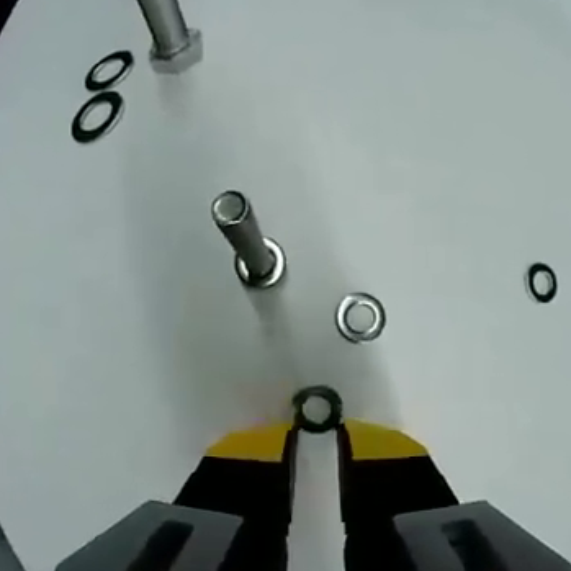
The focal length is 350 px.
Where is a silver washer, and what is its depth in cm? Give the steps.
Position in the image: (360, 301)
Edge pixels: (336, 318), (385, 318)
Size in the image = 385 − 336 = 49 px
Real size ≈ 1.9 cm
Distance = focal length × real size / size in the image = 350 × 1.9 / 49 = 13.6 cm
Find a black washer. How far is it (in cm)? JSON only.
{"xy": [84, 134], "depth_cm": 15.6}
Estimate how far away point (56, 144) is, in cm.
15.7
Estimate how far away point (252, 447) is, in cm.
8.7
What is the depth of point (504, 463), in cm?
11.6
